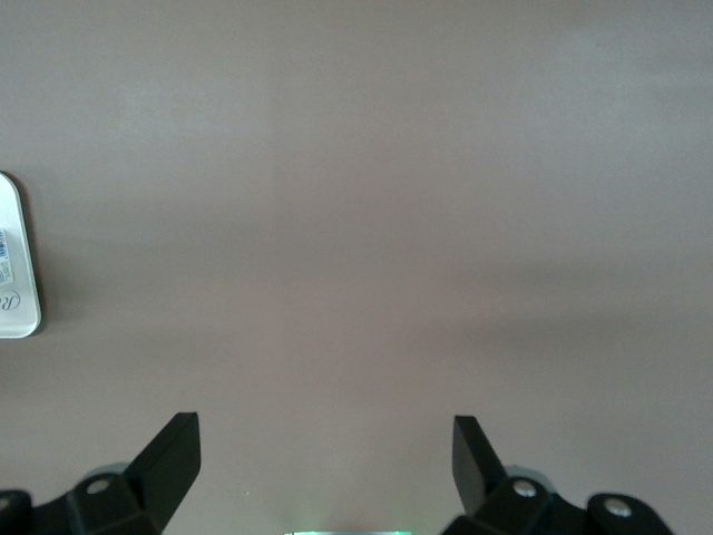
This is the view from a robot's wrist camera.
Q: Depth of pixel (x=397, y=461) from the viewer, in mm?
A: It's 620 mm away.
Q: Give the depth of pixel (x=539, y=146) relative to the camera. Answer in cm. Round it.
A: Estimated at 52 cm.
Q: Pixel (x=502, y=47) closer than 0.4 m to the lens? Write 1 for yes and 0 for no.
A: 0
